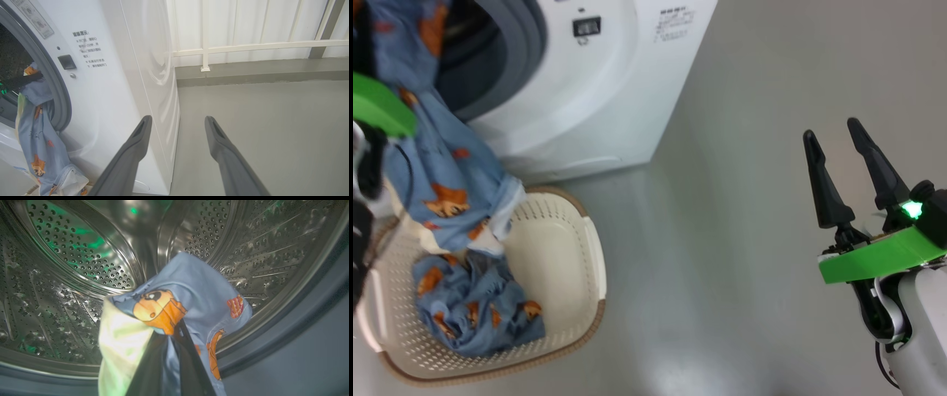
Given the steel drum seen at <82, 254> and point <53, 384>, return the one closer to the camera.
a. point <53, 384>
b. the steel drum seen at <82, 254>
Answer: a. point <53, 384>
Could you estimate how far point <134, 268> is from the camera?
a. 14.5 inches
b. 41.3 inches
c. 29.2 inches
d. 20.6 inches
Answer: a. 14.5 inches
I want to know how far point <231, 236> is from the camera.
a. 21.2 inches
b. 14.1 inches
Answer: b. 14.1 inches
